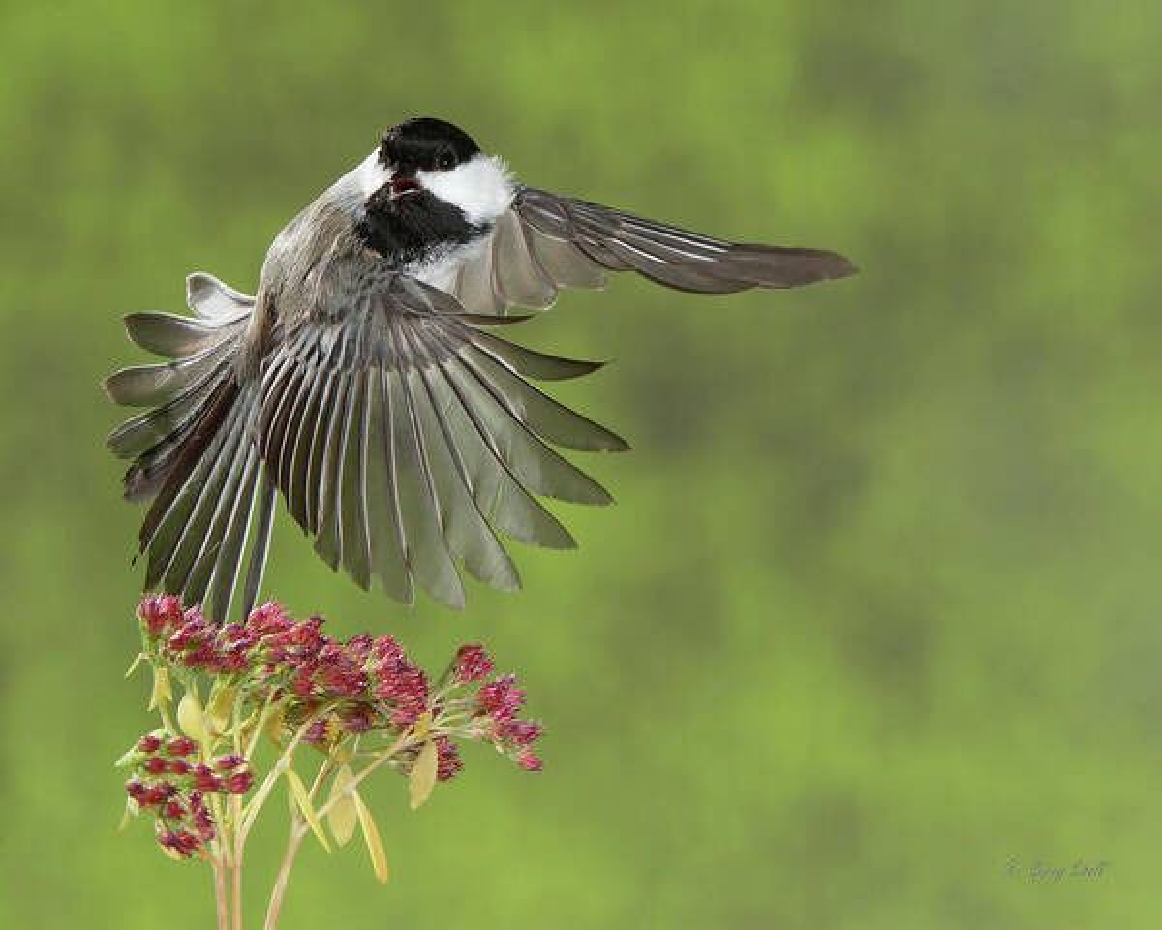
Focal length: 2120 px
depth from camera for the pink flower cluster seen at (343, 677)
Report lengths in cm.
35.1 cm

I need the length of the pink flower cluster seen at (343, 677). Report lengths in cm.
6.9 cm

